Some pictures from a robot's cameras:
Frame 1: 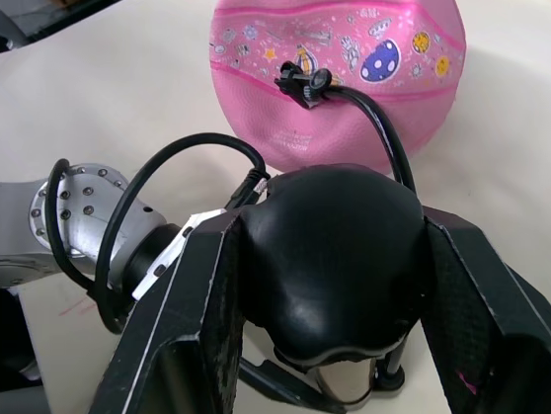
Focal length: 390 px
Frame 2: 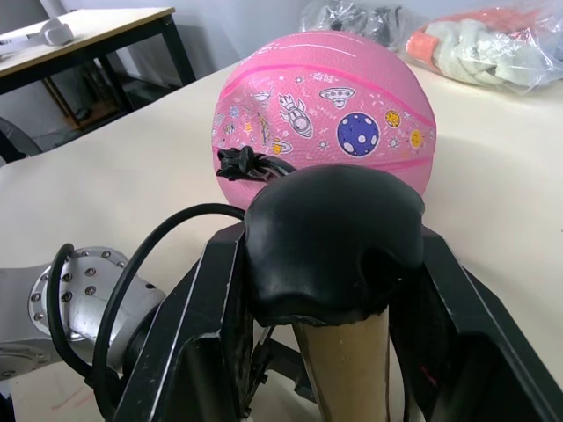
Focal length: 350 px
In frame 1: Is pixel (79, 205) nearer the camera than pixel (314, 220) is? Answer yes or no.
no
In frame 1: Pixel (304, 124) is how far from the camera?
approximately 24.7 cm
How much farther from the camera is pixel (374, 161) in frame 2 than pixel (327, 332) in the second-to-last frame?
13.9 cm
